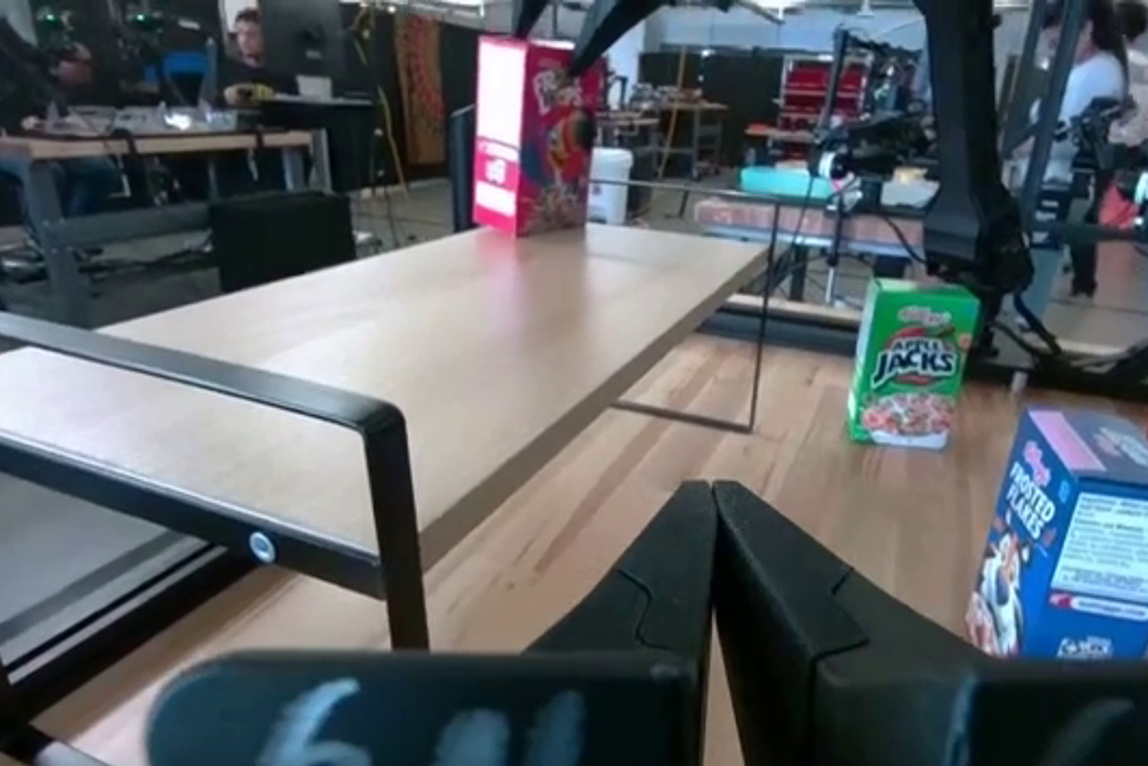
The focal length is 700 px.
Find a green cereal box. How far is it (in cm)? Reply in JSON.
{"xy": [920, 313], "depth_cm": 50.3}
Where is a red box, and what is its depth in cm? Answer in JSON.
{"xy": [536, 106], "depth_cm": 44.6}
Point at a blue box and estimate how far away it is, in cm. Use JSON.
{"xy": [1097, 508], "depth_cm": 25.1}
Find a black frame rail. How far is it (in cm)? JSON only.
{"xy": [383, 572], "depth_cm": 14.8}
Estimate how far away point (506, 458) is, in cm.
19.2
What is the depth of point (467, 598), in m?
0.358
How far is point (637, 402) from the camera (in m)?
0.599
